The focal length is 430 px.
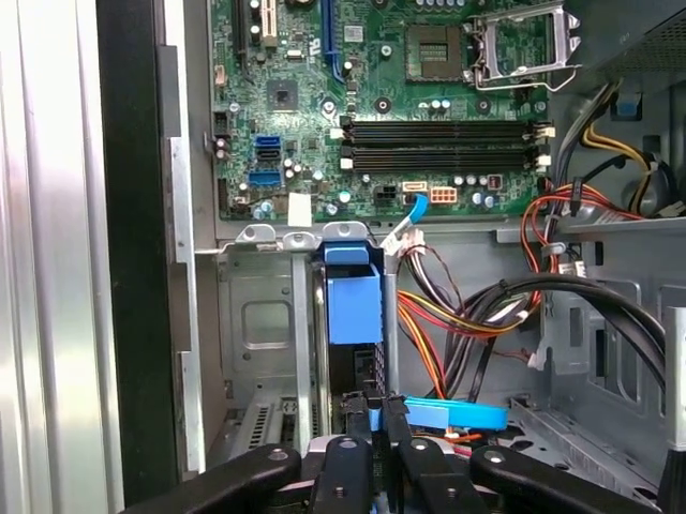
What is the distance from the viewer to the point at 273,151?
29.2 cm

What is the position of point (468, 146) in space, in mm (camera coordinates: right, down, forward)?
(91, -84, 304)

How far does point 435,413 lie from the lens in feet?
0.552

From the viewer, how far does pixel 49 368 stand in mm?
308

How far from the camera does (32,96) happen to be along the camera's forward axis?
0.986ft

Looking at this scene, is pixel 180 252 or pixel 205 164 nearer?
pixel 180 252

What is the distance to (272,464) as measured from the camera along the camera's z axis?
0.102 m

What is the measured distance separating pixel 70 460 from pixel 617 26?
0.472m

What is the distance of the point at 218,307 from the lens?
31.0 cm

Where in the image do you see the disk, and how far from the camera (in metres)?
(358, 367), 0.172 metres

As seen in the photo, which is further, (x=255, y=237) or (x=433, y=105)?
(x=433, y=105)

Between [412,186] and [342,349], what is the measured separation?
0.539 ft

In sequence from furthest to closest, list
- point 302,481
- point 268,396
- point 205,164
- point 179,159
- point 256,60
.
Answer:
point 268,396 → point 256,60 → point 205,164 → point 179,159 → point 302,481

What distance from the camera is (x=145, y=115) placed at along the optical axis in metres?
0.142

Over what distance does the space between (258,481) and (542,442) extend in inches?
9.23

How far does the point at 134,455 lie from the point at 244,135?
21.6cm

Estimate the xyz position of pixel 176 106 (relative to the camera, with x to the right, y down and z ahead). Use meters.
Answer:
(-0.059, -0.055, 0.148)

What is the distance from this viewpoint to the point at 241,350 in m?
0.313
